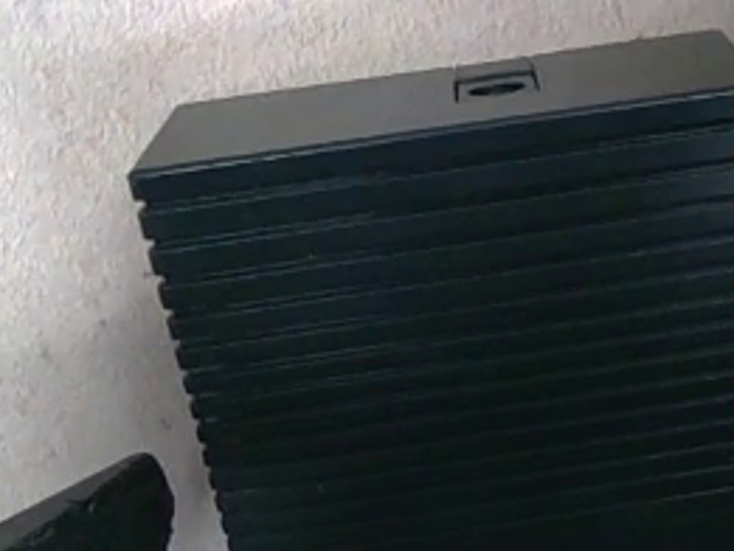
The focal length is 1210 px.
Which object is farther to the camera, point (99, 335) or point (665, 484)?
point (99, 335)

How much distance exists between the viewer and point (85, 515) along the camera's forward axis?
0.124m

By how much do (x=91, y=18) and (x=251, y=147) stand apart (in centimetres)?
3.4

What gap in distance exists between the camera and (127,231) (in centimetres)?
15.4

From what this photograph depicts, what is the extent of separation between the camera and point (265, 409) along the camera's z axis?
0.132 m

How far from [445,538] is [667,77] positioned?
57mm

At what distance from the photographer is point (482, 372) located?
13.0 cm

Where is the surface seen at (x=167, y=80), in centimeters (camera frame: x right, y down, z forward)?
(-2.3, -2.3, 14.9)

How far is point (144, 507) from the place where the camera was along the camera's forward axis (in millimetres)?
140

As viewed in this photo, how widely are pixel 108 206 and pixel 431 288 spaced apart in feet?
0.153

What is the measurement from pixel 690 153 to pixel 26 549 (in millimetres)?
72

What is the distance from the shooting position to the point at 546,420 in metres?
0.131

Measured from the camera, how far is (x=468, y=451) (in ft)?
0.437

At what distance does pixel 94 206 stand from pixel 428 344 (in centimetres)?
4.8

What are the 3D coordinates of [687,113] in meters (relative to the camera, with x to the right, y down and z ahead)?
(0.032, -0.016, 0.118)

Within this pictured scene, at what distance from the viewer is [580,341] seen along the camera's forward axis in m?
0.128

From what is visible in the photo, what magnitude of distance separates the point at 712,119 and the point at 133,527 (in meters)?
0.076

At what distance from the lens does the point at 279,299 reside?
12.8 cm

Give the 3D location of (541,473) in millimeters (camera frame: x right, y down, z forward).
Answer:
(20, 22, 134)

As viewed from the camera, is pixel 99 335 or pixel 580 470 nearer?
pixel 580 470
